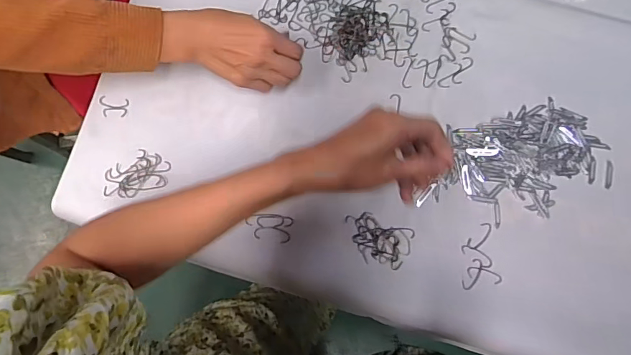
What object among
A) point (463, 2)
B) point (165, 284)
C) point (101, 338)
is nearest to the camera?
point (101, 338)

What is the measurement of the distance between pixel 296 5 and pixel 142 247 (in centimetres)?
35.1

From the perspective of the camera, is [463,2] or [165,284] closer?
[463,2]

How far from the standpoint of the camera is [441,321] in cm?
46.8

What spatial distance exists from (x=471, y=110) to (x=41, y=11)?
17.99 inches

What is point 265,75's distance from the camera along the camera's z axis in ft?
1.517

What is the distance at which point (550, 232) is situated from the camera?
1.624ft

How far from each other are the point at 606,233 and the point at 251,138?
0.420 metres

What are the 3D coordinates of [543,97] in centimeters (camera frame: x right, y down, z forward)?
(27.3, -9.5, 52.1)

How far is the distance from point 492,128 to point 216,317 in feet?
1.381

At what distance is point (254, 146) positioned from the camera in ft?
1.599

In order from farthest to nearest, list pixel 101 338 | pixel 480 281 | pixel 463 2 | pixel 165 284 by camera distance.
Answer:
pixel 165 284, pixel 463 2, pixel 480 281, pixel 101 338

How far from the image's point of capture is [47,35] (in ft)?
1.231

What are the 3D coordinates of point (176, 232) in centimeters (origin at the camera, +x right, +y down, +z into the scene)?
(-11.0, 4.3, 32.9)

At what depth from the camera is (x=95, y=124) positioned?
487 mm

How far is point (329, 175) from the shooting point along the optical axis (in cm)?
31.8

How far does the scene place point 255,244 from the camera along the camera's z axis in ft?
1.557

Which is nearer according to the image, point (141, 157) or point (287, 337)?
point (141, 157)

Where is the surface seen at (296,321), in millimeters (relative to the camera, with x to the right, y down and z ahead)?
(-29, 221, 642)

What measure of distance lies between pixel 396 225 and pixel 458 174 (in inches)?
3.66

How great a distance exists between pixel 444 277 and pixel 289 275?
17.4 centimetres

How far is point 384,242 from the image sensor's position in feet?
1.581

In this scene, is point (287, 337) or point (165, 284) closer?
point (287, 337)
